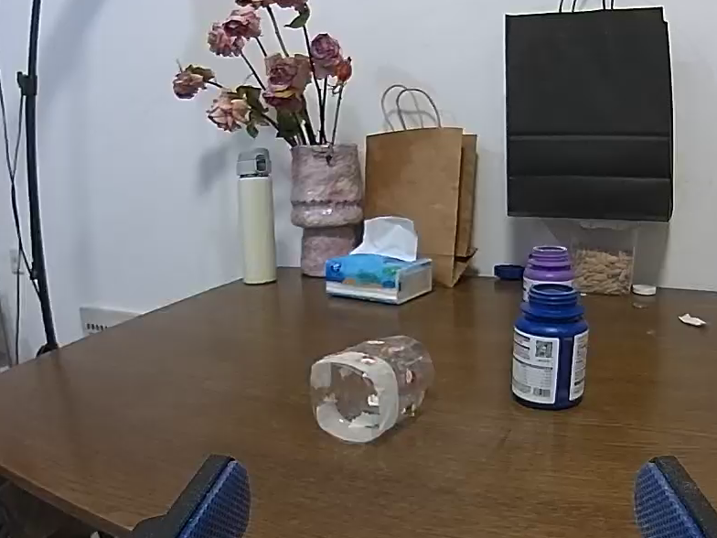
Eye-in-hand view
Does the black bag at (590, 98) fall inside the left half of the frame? no
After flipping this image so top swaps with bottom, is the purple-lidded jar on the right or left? right
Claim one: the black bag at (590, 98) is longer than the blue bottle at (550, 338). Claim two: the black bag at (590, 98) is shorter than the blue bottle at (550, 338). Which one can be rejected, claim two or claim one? claim two
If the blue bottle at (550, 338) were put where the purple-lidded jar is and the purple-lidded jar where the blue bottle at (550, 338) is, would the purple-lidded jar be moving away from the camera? no
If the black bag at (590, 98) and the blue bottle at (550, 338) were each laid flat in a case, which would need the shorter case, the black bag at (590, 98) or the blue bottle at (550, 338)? the blue bottle
